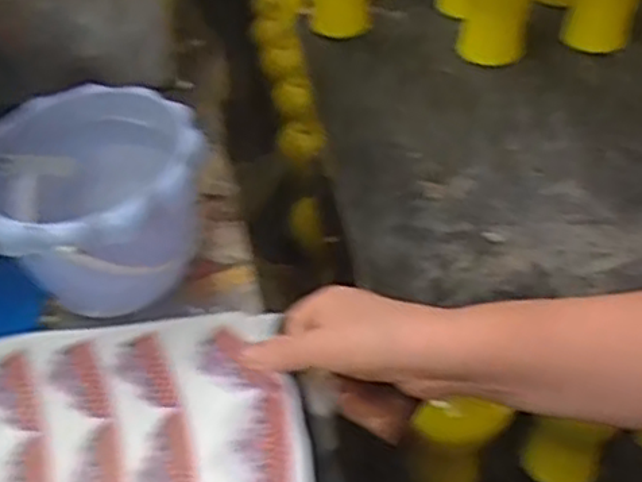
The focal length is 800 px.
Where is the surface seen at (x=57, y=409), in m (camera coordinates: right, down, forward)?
(-0.167, 0.107, 0.502)

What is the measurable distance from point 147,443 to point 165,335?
0.080m

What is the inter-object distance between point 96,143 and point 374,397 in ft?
0.916

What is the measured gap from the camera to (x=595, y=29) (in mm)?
1088

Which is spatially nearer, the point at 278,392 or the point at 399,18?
the point at 278,392

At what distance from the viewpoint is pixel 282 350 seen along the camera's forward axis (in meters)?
0.493

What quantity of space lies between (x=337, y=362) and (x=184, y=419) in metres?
0.109

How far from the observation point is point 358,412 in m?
0.458

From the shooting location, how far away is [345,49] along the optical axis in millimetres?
965

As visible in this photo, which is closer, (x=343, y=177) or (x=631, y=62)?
(x=343, y=177)

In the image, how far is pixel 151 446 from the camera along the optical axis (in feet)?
1.610

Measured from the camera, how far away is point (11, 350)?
20.78 inches

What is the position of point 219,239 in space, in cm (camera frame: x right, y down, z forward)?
(-7.8, -0.1, 60.9)

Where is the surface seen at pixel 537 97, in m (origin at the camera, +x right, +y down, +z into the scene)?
(0.229, -0.151, 0.847)

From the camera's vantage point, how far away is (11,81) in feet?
2.411

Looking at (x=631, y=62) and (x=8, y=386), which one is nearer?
(x=8, y=386)

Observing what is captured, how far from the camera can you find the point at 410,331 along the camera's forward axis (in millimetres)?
458

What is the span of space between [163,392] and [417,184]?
13.51 inches

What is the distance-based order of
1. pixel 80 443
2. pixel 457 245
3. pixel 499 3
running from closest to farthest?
pixel 80 443, pixel 457 245, pixel 499 3

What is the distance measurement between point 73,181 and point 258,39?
3.732 ft

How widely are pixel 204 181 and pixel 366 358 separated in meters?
0.265

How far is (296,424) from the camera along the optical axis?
50.3 centimetres

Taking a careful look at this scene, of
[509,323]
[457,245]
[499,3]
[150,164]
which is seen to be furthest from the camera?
[499,3]
